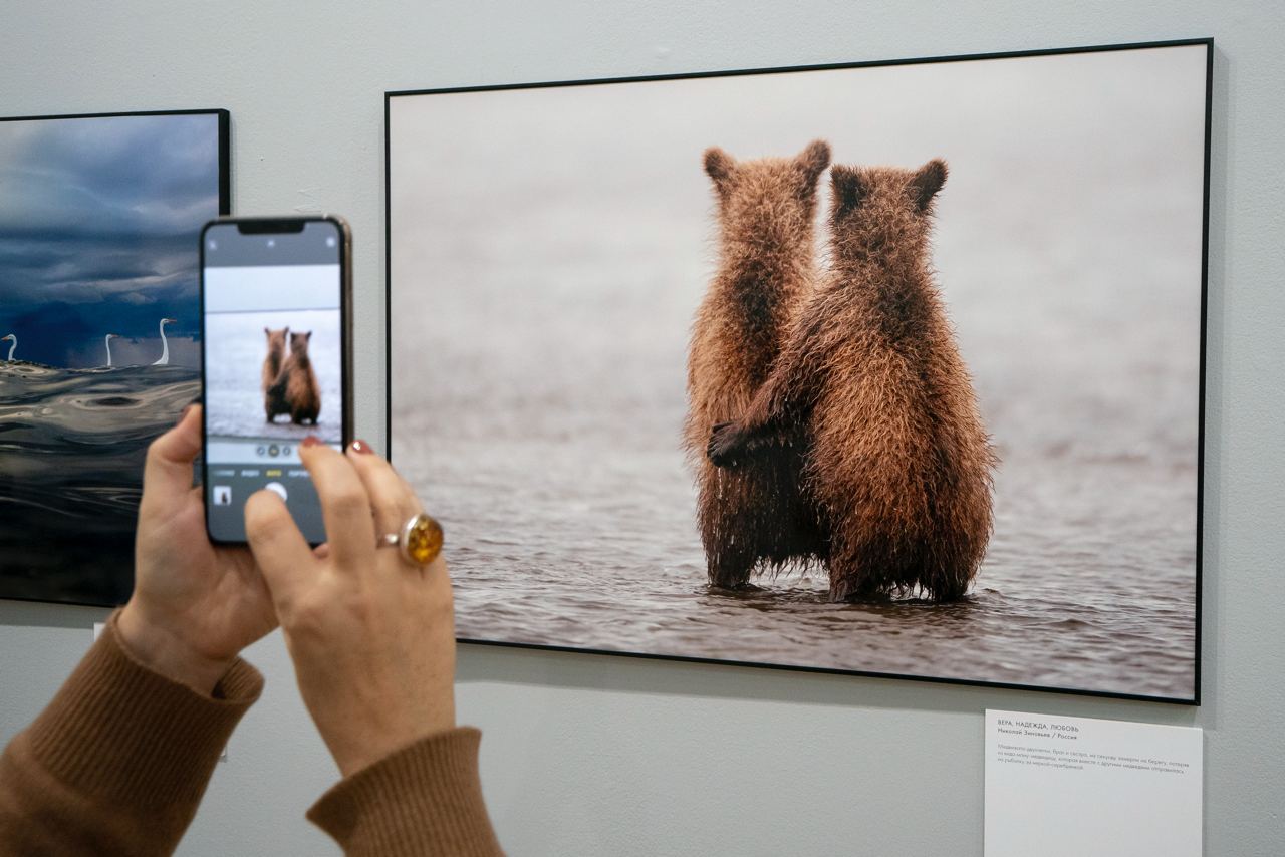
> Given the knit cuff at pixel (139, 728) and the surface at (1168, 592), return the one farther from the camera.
the surface at (1168, 592)
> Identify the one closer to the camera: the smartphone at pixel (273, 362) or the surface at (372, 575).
the surface at (372, 575)
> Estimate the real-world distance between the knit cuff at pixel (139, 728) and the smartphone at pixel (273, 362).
168 mm
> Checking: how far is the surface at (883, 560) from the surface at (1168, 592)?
168 mm
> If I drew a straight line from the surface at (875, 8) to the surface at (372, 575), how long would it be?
548 mm
